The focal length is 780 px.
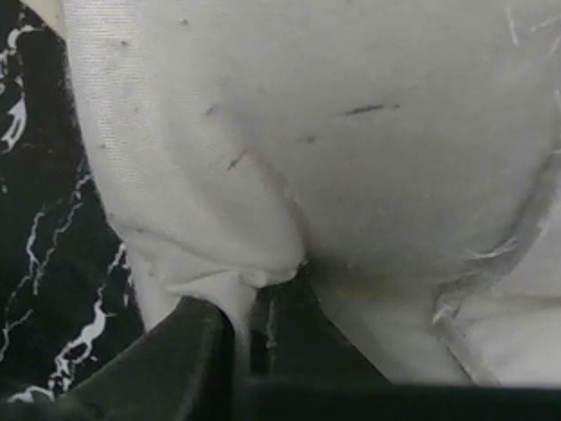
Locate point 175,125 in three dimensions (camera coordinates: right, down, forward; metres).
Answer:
(-0.020, -0.017, 0.152)

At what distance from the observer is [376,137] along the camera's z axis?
16.1cm

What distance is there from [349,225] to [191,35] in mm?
51

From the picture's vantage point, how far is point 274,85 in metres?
0.156

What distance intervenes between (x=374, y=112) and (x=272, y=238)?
0.034 metres

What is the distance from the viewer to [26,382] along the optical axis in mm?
408

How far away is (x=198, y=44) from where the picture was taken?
0.499ft

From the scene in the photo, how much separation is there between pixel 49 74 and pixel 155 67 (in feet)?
0.902

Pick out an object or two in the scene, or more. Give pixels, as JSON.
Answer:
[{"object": "pillow", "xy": [340, 8]}]

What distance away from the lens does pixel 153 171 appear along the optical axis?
15.1 centimetres

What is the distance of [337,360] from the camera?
0.303ft

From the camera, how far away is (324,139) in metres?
0.160

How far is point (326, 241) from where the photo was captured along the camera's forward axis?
0.165 metres

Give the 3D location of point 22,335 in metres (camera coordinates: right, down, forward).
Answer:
(-0.134, 0.064, 0.410)
